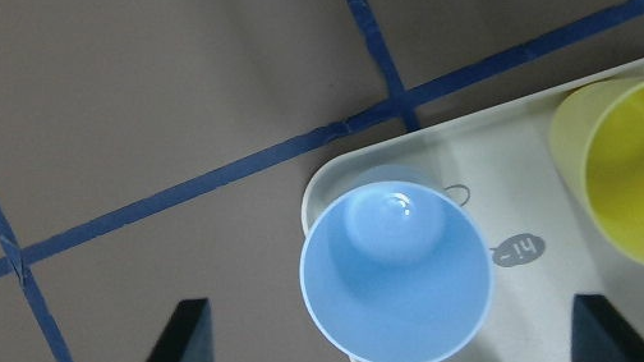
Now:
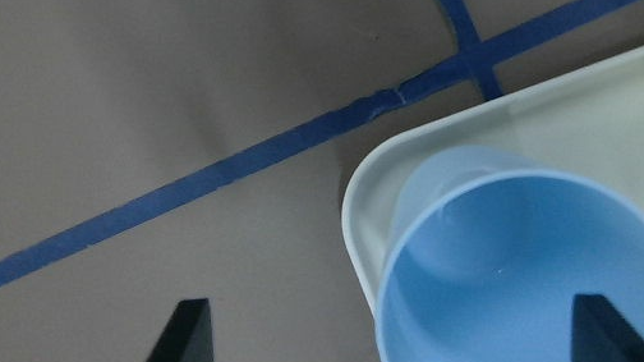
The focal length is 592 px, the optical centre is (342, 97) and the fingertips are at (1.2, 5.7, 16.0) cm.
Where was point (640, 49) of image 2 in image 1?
[518, 100]
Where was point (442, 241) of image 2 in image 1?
[373, 230]
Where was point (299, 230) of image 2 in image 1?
[273, 220]
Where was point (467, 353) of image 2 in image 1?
[377, 307]
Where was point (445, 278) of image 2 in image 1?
[371, 257]
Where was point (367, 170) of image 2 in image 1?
[319, 179]
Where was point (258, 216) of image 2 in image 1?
[245, 209]
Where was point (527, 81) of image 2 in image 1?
[437, 119]
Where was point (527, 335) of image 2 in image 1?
[419, 298]
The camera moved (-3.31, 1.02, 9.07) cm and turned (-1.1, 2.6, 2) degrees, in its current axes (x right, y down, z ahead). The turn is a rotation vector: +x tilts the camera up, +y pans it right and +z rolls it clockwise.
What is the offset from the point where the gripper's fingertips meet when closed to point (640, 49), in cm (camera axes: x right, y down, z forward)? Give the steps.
Same point in image 1: (518, 100)
Lens distortion: small
With the camera's turn undone = (518, 100) rotated by (1.1, -2.6, -2) degrees = (489, 83)
Disparity in x = 489 − 640 = -151 px
Pixels from centre = 489 − 342 = 147 px
Depth = (focal length × move right − pixels from centre × move ahead) / disparity = (592 × (-3.31) − 147 × 9.07) / (-151) = (-1959.52 − 1333.29) / (-151) = -3292.81 / (-151) = 21.8 cm
Right of the camera = (x − centre x) × depth / focal length = (640 − 342) × 21.8 / 592 = 11.0 cm
Down from the camera = (y − centre y) × depth / focal length = (49 − 97) × 21.8 / 592 = -1.8 cm
Offset = (right, down, depth) − fingertips = (11.0, -1.8, 21.8) − (1.2, 5.7, 16.0) = (9.8, -7.5, 5.8) cm
Between the fingers? no
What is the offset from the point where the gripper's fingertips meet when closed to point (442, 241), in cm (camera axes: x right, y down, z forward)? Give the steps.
Same point in image 1: (373, 230)
Lens distortion: small
With the camera's turn undone = (373, 230) rotated by (1.1, -2.6, -2) degrees = (350, 217)
Disparity in x = 350 − 442 = -92 px
Pixels from centre = 350 − 342 = 8 px
Depth = (focal length × move right − pixels from centre × move ahead) / disparity = (592 × (-3.31) − 8 × 9.07) / (-92) = (-1959.52 − 72.56) / (-92) = -2032.08 / (-92) = 22.1 cm
Right of the camera = (x − centre x) × depth / focal length = (442 − 342) × 22.1 / 592 = 3.7 cm
Down from the camera = (y − centre y) × depth / focal length = (241 − 97) × 22.1 / 592 = 5.4 cm
Offset = (right, down, depth) − fingertips = (3.7, 5.4, 22.1) − (1.2, 5.7, 16.0) = (2.5, -0.3, 6.1) cm
Between the fingers? no
